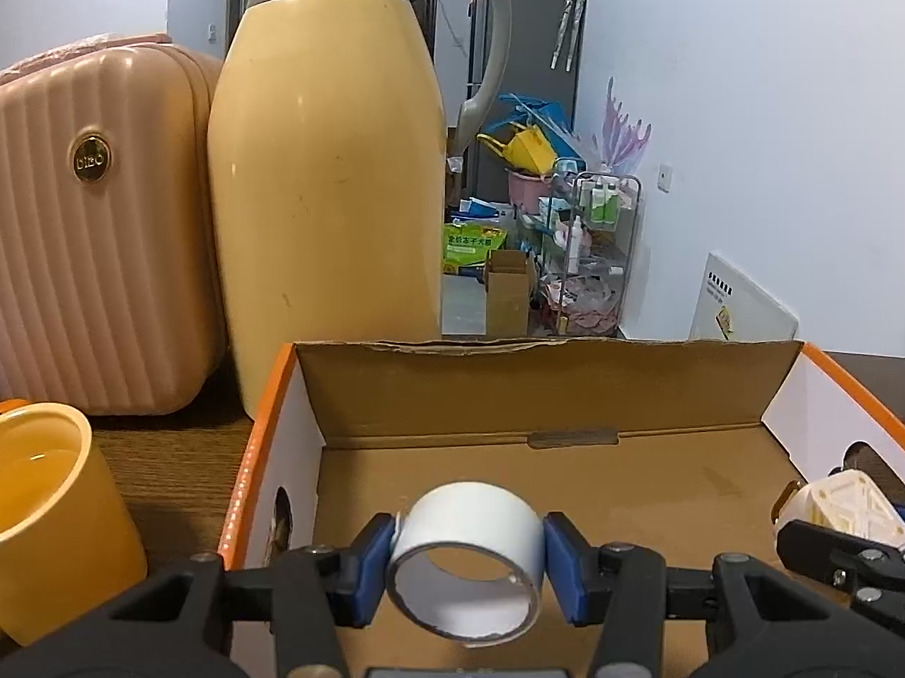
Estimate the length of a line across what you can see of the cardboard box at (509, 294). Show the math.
Physical span ≈ 16.8 cm
Endpoints: (486, 294), (530, 294)
Span in the image = 530 - 486 = 44 px
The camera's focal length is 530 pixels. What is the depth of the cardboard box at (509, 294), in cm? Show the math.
Distance = focal length · physical span / span in the image = 530 · 16.8 / 44 = 202.4 cm
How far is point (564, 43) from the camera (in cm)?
228.6
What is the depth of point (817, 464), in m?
0.283
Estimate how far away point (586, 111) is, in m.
2.305
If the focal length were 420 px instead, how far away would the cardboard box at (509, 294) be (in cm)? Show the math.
Distance = focal length · physical span / span in the image = 420 · 16.8 / 44 = 160.4 cm
